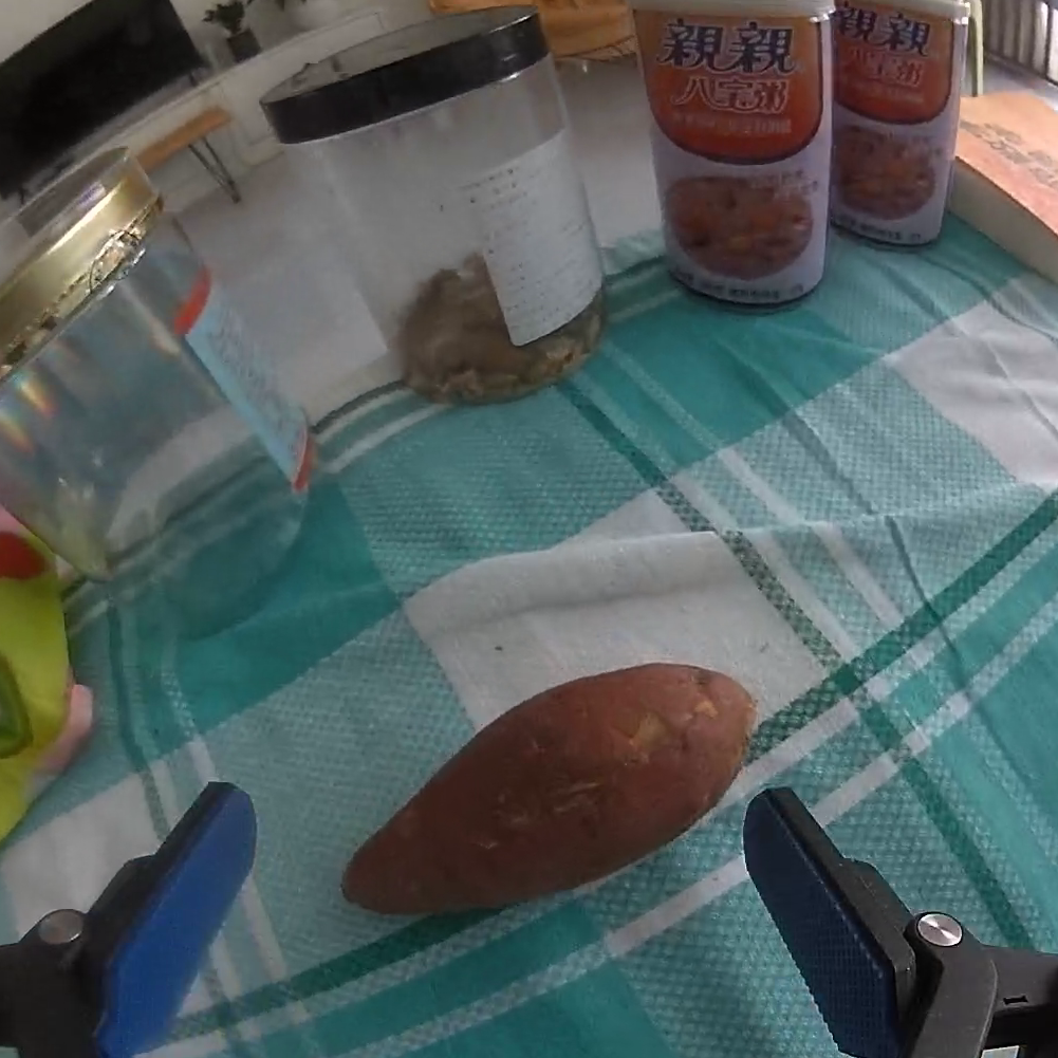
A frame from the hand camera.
### Tell me how wide the sweet potato @ (595, 772) is. Report lengths in centimetres.
about 3.7 centimeters

### Camera-wise, the sweet potato @ (595, 772) or the teal-and-white checked cloth @ (912, 500), which is closer?
the sweet potato

